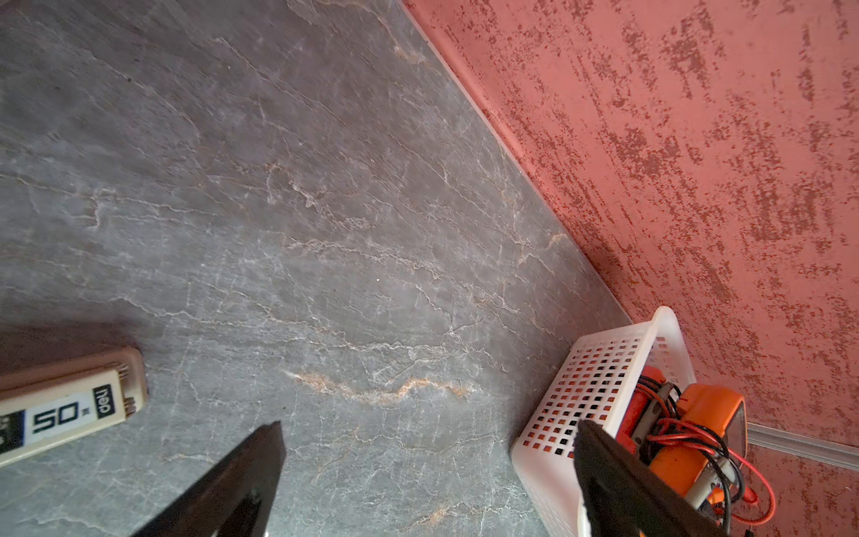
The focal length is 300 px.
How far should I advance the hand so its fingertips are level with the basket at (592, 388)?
Close to 16.3 cm.
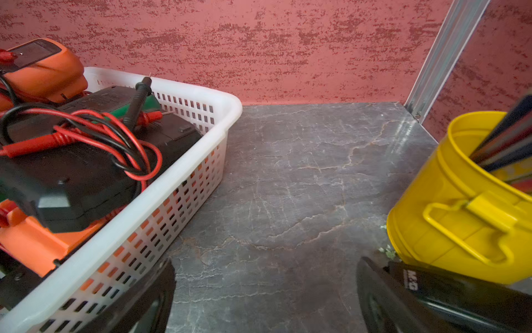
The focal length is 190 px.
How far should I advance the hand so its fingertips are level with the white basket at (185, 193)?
Close to 8.5 cm.
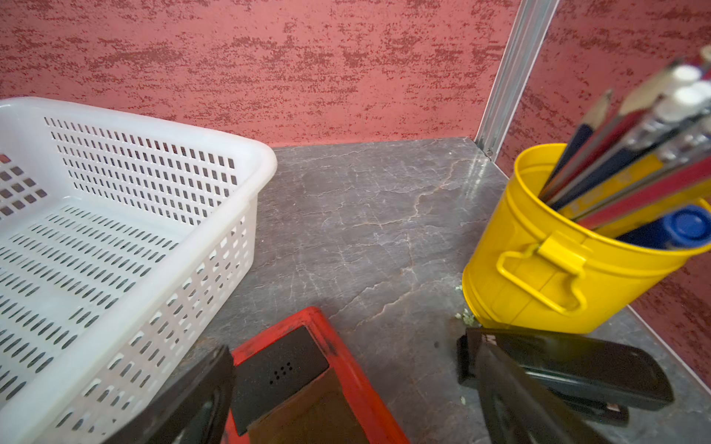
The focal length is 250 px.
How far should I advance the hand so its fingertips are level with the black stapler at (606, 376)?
Close to 2.6 cm.
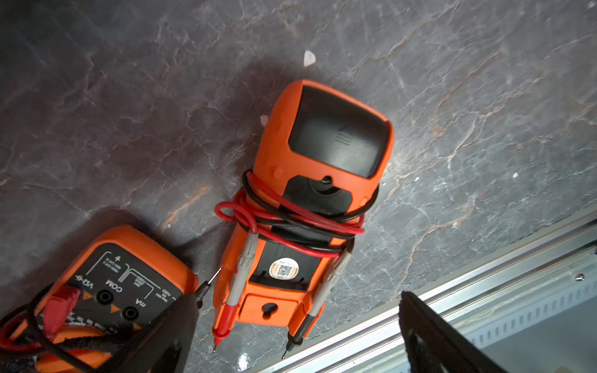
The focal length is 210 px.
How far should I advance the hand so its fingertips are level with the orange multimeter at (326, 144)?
Close to 4.8 cm.
